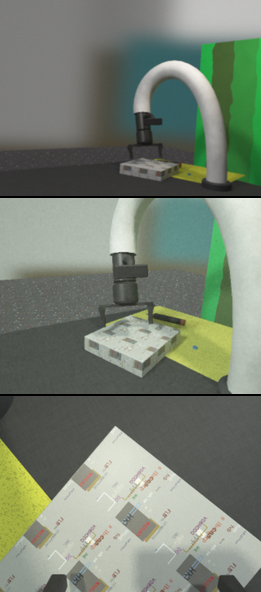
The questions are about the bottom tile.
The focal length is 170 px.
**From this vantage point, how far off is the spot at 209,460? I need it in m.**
roughly 0.166 m

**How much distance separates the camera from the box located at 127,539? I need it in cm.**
roughly 13.3 cm

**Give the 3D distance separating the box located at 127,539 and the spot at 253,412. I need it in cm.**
roughly 16.5 cm

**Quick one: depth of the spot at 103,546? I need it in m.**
roughly 0.134 m

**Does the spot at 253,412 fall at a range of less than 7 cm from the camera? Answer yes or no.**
no

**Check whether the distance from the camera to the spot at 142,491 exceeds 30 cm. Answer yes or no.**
no

